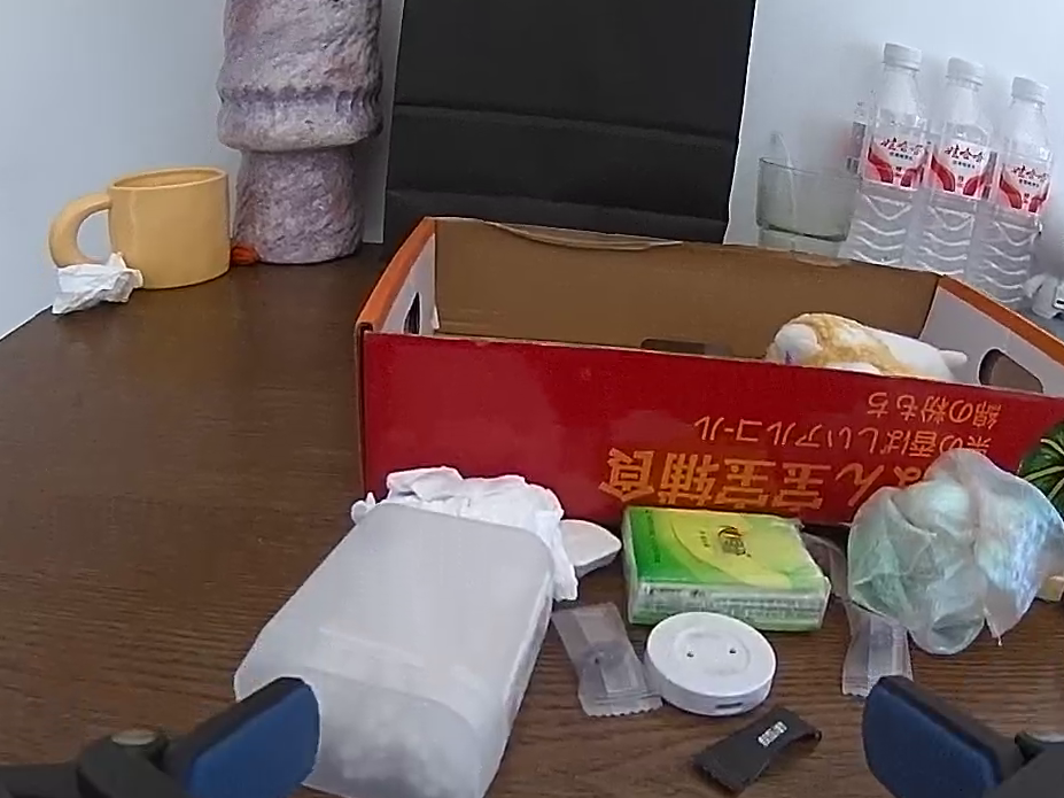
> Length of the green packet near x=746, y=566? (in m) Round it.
around 0.07 meters
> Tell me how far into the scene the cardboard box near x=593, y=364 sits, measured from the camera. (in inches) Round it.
Somewhere near 11 inches.
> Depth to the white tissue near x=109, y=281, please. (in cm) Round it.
The white tissue near x=109, y=281 sits about 51 centimeters away.
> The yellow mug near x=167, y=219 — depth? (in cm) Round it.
54 centimeters.
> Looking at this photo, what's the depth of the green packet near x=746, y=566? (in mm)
It's 284 millimeters away.
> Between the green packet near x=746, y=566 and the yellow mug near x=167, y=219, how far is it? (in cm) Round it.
It comes to 49 centimeters.
